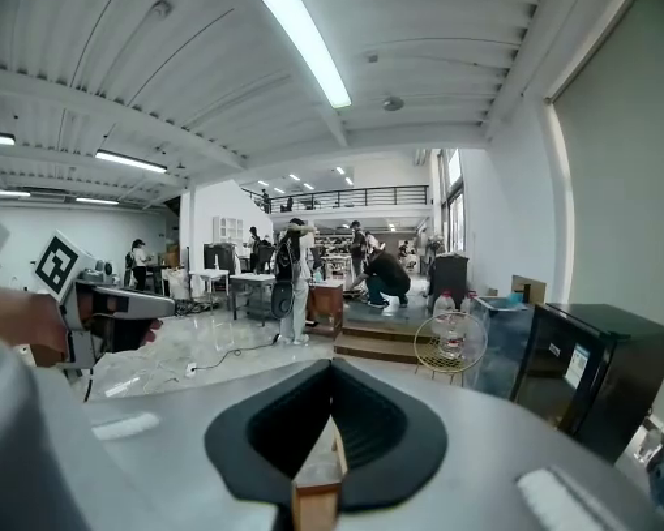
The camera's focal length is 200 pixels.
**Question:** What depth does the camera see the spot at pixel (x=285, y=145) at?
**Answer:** about 280.8 centimeters

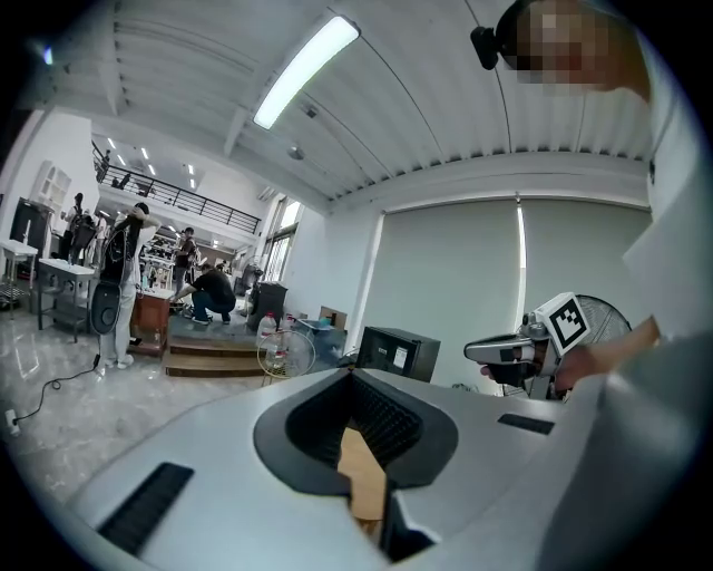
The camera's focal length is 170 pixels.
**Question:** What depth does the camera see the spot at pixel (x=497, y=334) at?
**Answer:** about 121.9 centimeters

